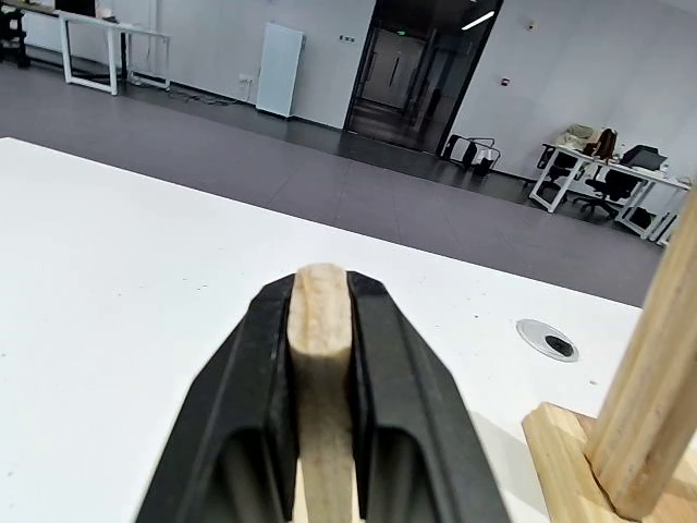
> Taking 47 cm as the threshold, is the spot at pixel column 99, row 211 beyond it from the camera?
No.
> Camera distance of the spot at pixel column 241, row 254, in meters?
0.341 m.
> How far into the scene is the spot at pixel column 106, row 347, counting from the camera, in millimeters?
208 mm.
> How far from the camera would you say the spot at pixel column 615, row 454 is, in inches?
6.5 in.
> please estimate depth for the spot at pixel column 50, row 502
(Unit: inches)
5.4 in.
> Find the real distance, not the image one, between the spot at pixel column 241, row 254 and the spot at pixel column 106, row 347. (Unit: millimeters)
155 mm.
